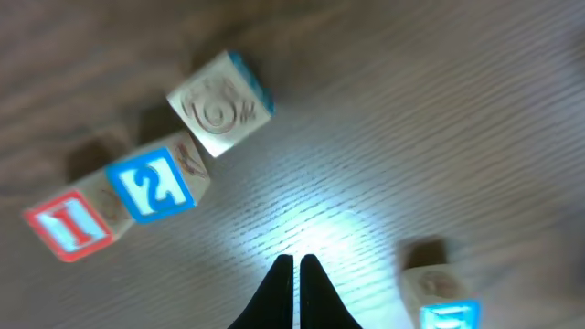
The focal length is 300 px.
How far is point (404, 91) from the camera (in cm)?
14.5
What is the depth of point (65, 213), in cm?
12.9
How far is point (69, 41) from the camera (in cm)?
13.4
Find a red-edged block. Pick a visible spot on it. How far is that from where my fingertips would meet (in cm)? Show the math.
Where the fingertips would meet: pixel (291, 269), depth ≈ 9.5 cm
Red-edged block: pixel (68, 224), depth ≈ 13.1 cm
Ahead = object depth − fingertip depth = 13.1 − 9.5 = 3.6 cm
Right of the fingertips ≈ -10.0 cm
Down from the fingertips ≈ -0.7 cm
Total distance = √(ahead² + right² + down²) = √(3.6² + (-10.0)² + (-0.7)²) = 10.7 cm
